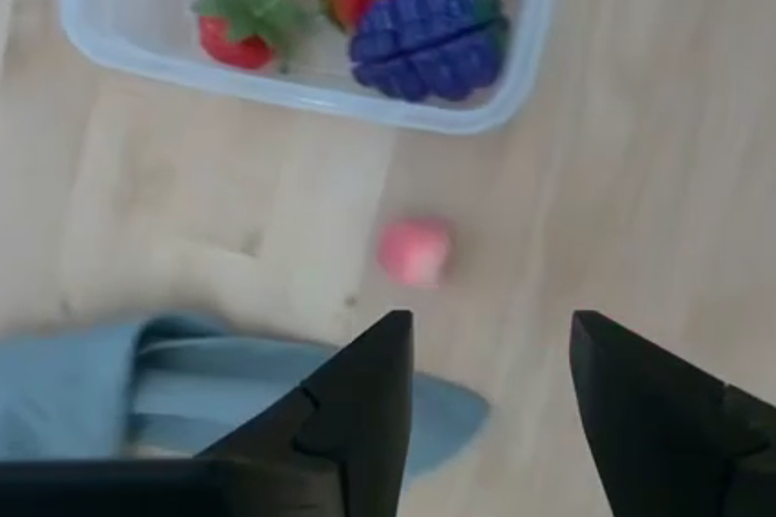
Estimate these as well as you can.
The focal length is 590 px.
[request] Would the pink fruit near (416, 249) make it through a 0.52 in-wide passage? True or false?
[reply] False.
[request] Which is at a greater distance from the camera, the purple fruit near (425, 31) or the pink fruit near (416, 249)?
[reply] pink fruit
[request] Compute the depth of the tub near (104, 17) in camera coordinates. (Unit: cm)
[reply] 21.7
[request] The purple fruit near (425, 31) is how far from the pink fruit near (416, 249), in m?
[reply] 0.085
